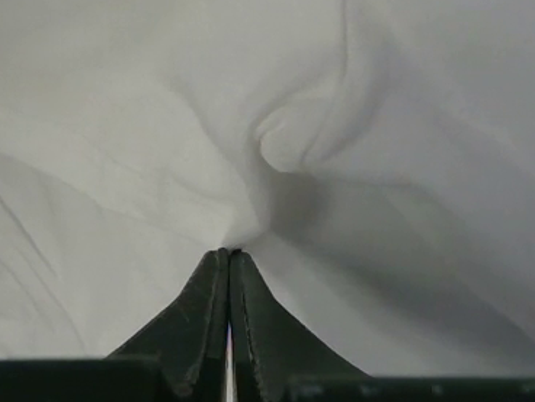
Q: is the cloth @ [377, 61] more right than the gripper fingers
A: yep
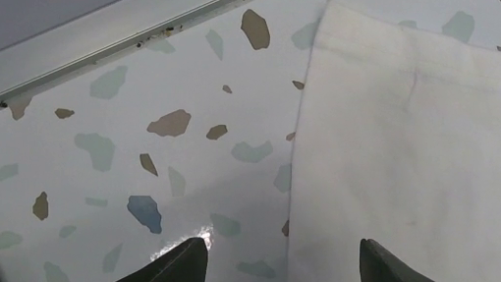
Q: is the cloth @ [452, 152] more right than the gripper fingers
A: yep
